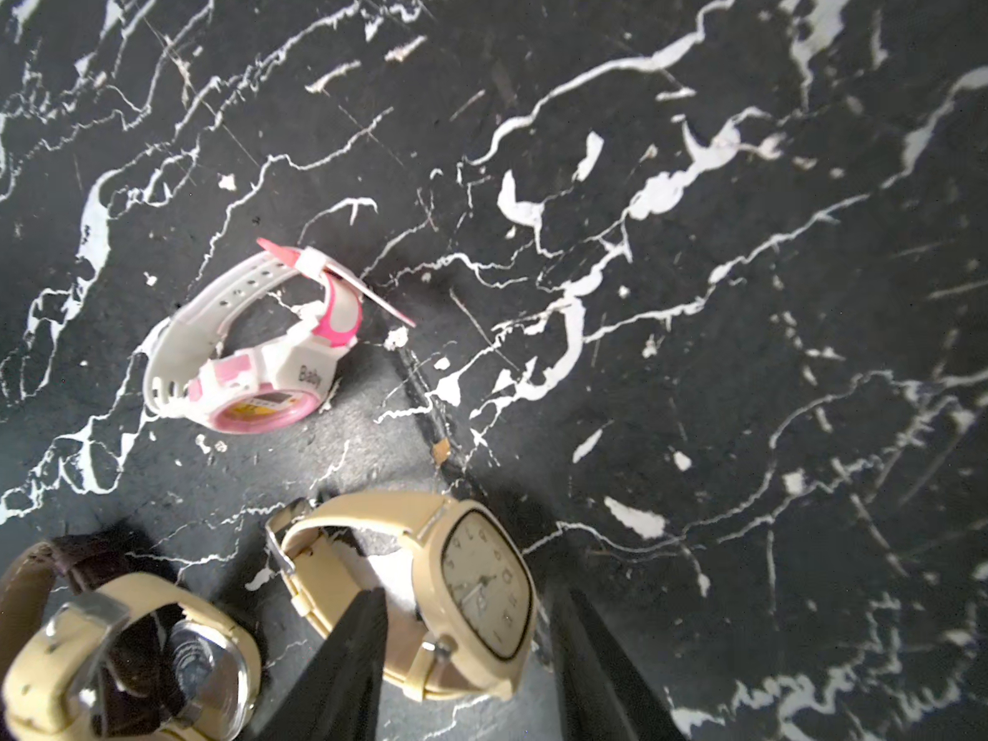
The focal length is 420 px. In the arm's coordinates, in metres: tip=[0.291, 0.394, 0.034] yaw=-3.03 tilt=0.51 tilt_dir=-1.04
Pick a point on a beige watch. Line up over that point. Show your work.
Beige watch: pixel (485, 588)
Spot straight below the gripper: (476, 609)
Offset right in the image ≈ 0.002 m
Offset up in the image ≈ 0.004 m
Image right, in the arm's axes = (cos(yaw), sin(yaw)) = (cos(-3.03), sin(-3.03)) = (-0.994, -0.111)
Image up, in the arm's axes = (-sin(yaw), cos(yaw)) = (0.111, -0.994)
Move = offset right × image right + offset up × image up = 0.002 × (-0.994, -0.111) + 0.004 × (0.111, -0.994) = (-0.002, -0.004) m
Goal = tip + move = (0.291, 0.394) + (-0.002, -0.004) = (0.289, 0.390) m
Distance to move = √((-0.002)² + (-0.004)²) = 0.004 m
Lined up to begin with (within 0.02 m)? 0.004 < 0.02, so yes
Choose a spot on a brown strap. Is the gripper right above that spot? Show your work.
Brown strap: pixel (136, 660)
Spot straight below the gripper: (476, 609)
Offset right in the image ≈ -0.111 m
Offset up in the image ≈ -0.035 m
Image right, in the arm's axes = (cos(yaw), sin(yaw)) = (cos(-3.03), sin(-3.03)) = (-0.994, -0.111)
Image up, in the arm's axes = (-sin(yaw), cos(yaw)) = (0.111, -0.994)
Move = offset right × image right + offset up × image up = -0.111 × (-0.994, -0.111) + (-0.035) × (0.111, -0.994) = (0.106, 0.047) m
Goal = tip + move = (0.291, 0.394) + (0.106, 0.047) = (0.397, 0.441) m
Distance to move = √(0.106² + 0.047²) = 0.116 m
Lined up (within 0.02 m)? 0.116 ≥ 0.02, so no
